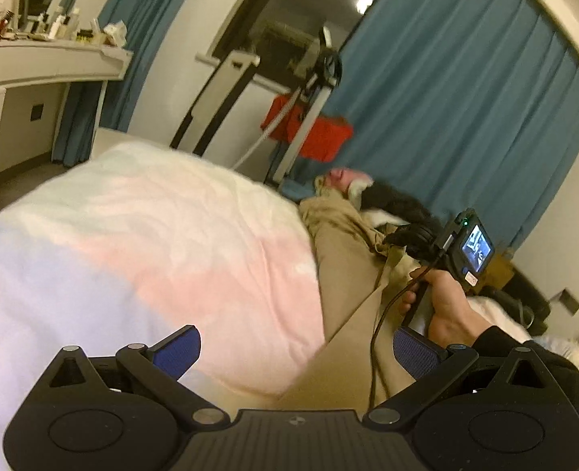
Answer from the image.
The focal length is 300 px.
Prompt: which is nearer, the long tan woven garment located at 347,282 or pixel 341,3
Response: the long tan woven garment located at 347,282

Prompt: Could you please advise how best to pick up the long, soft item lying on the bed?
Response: Gently gather and lift it

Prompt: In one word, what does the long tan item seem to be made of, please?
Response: Fabric

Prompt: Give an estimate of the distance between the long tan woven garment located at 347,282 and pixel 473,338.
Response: 19.7 centimetres

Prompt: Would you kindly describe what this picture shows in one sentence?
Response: A hand holding a dark device is near a long tan garment on a pale, softly coloured bed, with blue curtains behind and black gripper fingers in the foreground.

